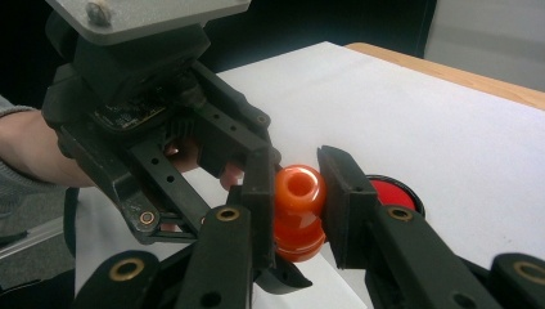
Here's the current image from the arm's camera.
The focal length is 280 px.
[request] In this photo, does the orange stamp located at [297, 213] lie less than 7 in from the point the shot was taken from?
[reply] Yes.
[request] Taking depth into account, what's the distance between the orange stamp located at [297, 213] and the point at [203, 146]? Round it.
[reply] 3 in.
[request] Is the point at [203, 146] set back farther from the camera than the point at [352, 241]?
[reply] Yes.
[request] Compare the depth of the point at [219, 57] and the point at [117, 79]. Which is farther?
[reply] The point at [219, 57].
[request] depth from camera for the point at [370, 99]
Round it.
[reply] 15 in.
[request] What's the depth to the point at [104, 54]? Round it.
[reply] 4 in.
